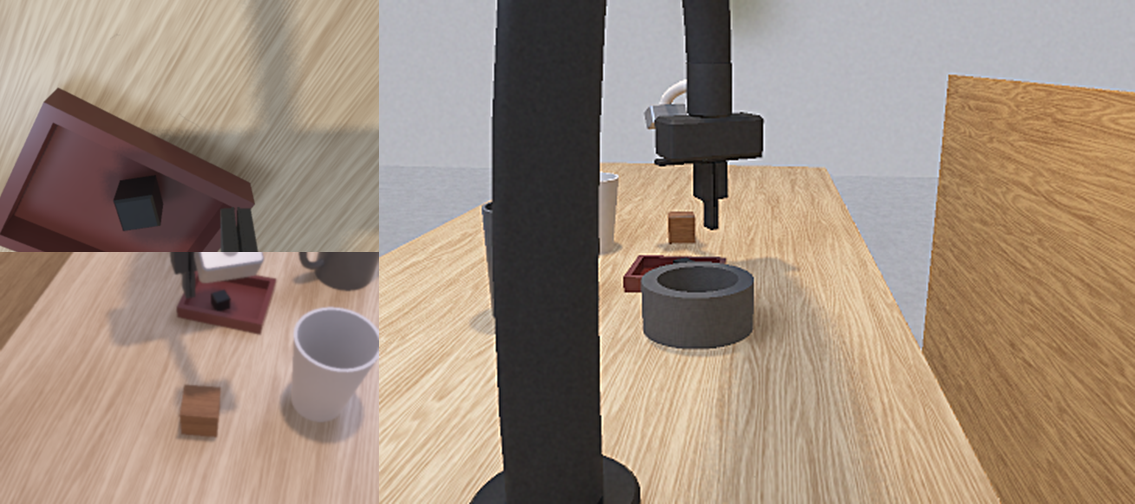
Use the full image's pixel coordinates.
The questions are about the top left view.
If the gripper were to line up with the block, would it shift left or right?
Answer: left
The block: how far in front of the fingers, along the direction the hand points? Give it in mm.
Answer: 29
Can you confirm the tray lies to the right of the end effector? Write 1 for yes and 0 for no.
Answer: 0
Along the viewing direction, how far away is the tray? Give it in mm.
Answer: 186
